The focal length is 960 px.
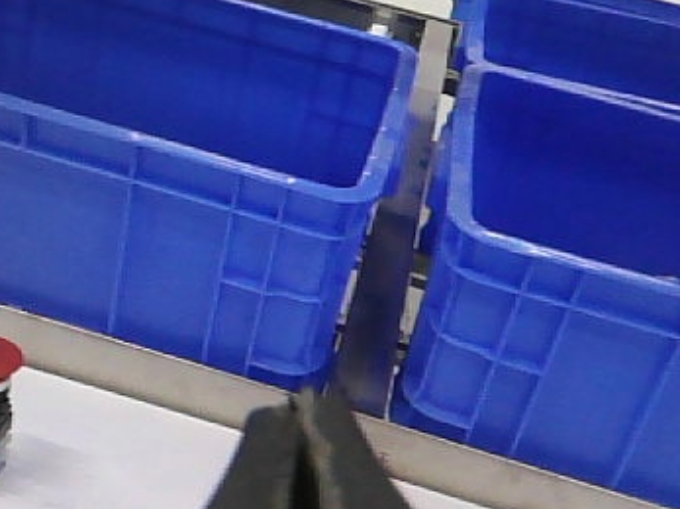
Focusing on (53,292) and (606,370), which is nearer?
(606,370)

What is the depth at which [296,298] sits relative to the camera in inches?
23.36

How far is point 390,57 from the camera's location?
0.823 m

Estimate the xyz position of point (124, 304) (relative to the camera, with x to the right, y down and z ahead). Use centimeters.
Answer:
(-14.0, 3.2, 62.1)

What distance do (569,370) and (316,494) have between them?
51.8cm

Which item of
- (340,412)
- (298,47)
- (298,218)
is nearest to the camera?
(340,412)

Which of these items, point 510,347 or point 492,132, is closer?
point 510,347

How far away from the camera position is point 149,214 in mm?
582

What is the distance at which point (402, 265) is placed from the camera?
803 millimetres

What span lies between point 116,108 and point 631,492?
0.544 m

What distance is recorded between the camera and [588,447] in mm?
614

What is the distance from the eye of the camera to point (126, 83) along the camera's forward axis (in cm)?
86.8

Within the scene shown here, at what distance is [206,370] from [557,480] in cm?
22.9

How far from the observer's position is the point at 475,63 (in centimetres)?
82.5

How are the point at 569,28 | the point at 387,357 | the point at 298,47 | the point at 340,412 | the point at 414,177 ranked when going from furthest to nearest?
the point at 569,28, the point at 414,177, the point at 298,47, the point at 387,357, the point at 340,412

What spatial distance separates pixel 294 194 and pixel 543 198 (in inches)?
14.65

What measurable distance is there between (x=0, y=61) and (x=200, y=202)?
0.406m

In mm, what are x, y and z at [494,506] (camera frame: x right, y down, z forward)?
(97, 159, 627)

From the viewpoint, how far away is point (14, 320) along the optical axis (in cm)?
62.6

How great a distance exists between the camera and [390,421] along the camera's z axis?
63.2cm

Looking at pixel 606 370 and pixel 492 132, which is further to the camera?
pixel 492 132

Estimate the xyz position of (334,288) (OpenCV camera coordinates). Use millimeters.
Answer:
(-4, 21, 608)

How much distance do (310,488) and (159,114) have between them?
2.673ft
